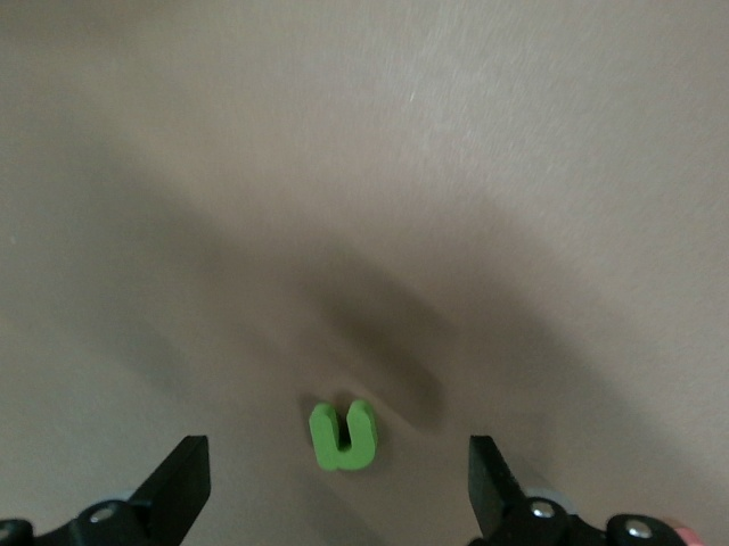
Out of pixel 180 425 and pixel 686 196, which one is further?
pixel 180 425

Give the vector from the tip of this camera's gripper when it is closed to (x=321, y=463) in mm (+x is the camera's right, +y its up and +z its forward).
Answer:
(-7, -9, 5)

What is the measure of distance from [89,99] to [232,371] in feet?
0.371

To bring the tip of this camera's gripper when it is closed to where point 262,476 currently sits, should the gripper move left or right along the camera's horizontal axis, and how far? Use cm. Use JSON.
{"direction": "left", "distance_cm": 3.3}

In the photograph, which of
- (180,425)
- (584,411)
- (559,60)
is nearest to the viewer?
(559,60)

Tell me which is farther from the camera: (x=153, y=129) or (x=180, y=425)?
(x=180, y=425)

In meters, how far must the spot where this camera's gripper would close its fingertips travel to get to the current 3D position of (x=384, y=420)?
0.019

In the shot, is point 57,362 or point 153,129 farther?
point 57,362

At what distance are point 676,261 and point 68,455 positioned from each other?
25.1 centimetres

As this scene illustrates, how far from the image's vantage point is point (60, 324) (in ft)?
0.592

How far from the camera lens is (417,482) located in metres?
0.170

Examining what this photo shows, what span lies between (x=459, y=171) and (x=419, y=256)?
31mm

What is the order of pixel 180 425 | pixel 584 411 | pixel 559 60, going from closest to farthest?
1. pixel 559 60
2. pixel 584 411
3. pixel 180 425

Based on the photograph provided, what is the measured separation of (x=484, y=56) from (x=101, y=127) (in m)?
0.137

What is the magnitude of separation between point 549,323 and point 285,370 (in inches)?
3.83

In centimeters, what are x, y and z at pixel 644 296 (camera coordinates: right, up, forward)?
(9.0, -0.6, 14.3)

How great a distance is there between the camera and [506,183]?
5.61 inches

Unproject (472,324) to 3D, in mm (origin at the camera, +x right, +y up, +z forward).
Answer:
(36, -16, 154)

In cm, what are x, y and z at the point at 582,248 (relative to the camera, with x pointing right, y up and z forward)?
(7.0, 1.0, 14.3)

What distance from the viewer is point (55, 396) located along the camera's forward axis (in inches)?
7.41

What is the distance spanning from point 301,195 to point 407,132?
0.042 metres

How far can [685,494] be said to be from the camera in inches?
6.07

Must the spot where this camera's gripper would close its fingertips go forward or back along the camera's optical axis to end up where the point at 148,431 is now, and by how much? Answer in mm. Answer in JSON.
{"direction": "forward", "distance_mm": 20}

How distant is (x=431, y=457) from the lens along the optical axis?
16.7 cm

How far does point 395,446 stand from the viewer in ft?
0.551

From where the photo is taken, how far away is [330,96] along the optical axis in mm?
146

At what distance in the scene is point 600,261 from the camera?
0.143 meters
